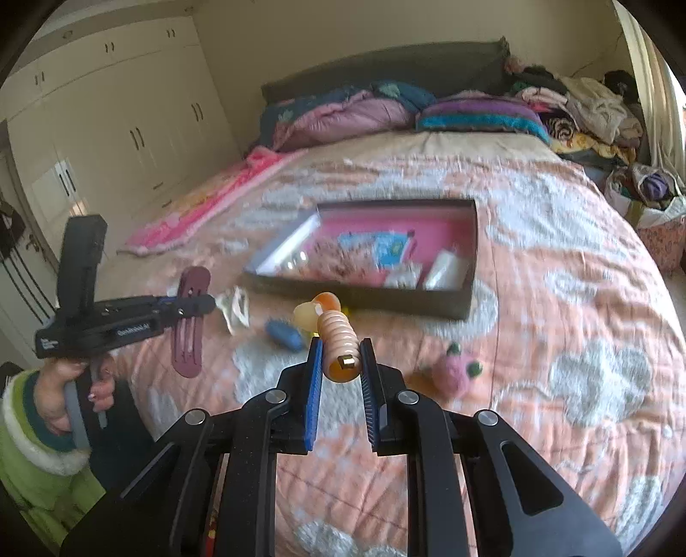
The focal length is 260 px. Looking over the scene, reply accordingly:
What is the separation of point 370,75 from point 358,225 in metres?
1.914

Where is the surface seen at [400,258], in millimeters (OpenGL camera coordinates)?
(78, 29, -344)

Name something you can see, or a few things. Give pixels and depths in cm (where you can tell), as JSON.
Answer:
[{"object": "dark headboard", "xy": [386, 68], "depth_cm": 152.5}, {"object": "orange bedspread", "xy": [578, 300]}, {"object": "striped pillow", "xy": [479, 113], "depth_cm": 86.0}]

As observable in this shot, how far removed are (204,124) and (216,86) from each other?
530 millimetres

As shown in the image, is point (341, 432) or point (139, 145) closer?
point (341, 432)

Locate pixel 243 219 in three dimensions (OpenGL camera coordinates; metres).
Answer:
(-0.262, 0.162, -0.654)

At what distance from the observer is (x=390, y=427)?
67 mm

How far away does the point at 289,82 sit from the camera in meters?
1.874

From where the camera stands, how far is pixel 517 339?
8.22 inches

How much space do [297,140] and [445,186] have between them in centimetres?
110.1

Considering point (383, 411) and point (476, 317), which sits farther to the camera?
point (476, 317)

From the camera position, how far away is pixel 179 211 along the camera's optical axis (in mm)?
1020

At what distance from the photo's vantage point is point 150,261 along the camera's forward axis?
0.665 metres

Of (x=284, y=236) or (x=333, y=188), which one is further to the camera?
(x=333, y=188)

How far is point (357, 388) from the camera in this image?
0.748ft

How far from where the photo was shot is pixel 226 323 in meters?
0.341

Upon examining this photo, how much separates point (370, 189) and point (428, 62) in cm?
171.8

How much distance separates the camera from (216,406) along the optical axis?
24.1 centimetres
